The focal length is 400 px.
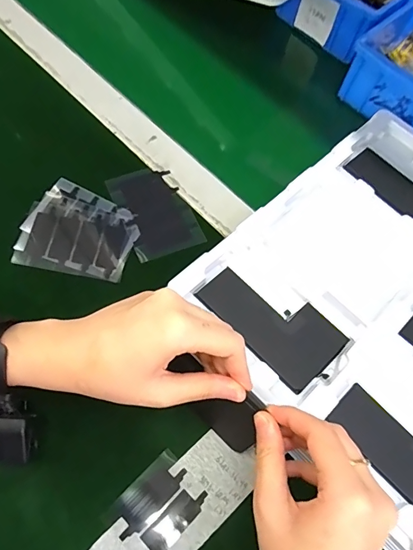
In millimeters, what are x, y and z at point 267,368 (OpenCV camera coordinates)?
(43, 71, 297)

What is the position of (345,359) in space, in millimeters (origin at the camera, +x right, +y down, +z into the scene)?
(101, 66, 307)

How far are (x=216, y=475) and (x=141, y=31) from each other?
55.4 cm

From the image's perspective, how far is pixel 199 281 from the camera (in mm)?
317

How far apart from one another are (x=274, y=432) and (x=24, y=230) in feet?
0.867

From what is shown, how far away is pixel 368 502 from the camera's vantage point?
19.2 centimetres

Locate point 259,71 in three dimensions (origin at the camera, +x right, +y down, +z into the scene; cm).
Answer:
(6.4, -26.1, 56.7)

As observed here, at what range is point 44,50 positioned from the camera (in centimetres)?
45.9

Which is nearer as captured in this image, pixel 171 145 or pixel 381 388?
pixel 381 388

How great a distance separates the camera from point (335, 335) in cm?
32.1

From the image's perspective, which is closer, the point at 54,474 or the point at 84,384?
the point at 84,384

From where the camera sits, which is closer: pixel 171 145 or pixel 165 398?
pixel 165 398

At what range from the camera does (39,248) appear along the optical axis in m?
0.340

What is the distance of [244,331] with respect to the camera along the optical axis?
1.010 feet

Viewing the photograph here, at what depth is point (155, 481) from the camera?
0.269m

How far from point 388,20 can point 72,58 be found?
338 mm

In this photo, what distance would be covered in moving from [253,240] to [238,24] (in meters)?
0.340

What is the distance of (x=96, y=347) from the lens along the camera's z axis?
22.4 centimetres

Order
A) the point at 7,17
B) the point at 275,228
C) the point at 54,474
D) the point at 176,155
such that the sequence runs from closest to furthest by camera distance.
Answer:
the point at 54,474
the point at 275,228
the point at 176,155
the point at 7,17

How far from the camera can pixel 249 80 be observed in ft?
1.884

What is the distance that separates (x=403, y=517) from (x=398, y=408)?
0.239 ft

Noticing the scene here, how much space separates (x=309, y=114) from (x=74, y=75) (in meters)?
0.309

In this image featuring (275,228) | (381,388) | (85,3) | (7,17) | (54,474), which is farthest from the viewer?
(85,3)
